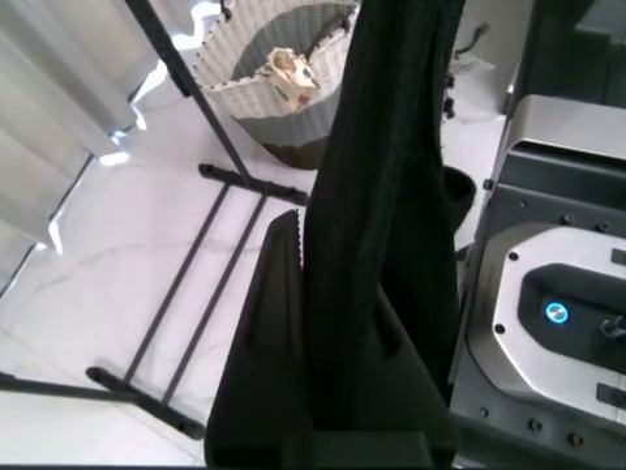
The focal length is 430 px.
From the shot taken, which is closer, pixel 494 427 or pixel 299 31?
pixel 494 427

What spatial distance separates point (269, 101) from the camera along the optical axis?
0.991 metres

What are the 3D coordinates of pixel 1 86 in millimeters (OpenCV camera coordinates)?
(-913, -437, 1147)

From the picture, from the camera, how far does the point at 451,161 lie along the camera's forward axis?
126.1 centimetres

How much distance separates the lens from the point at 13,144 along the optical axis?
1248 mm

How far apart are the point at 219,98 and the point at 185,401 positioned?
785 mm

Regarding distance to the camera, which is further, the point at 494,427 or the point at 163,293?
the point at 163,293

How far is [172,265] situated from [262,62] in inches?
26.51

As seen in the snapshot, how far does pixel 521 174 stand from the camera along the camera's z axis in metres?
0.392

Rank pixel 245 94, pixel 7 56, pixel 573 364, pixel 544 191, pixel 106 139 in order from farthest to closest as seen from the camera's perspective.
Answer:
1. pixel 106 139
2. pixel 7 56
3. pixel 245 94
4. pixel 544 191
5. pixel 573 364

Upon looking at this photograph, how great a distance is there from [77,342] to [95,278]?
0.208 metres

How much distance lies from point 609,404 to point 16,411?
1443 millimetres

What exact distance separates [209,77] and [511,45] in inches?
38.09

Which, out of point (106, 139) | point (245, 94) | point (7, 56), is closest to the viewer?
point (245, 94)

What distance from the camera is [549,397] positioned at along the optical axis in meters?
0.304

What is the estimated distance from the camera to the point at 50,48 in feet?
3.945

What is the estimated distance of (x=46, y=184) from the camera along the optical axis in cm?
140.0

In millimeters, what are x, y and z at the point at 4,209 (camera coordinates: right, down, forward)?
(-985, -82, 1250)

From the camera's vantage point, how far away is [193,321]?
1.191m

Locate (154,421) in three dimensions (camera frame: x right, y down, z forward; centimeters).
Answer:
(-42.5, 49.9, 109.1)

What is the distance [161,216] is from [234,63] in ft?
1.811

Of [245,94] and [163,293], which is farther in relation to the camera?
[163,293]

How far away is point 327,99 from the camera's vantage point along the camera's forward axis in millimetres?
1059
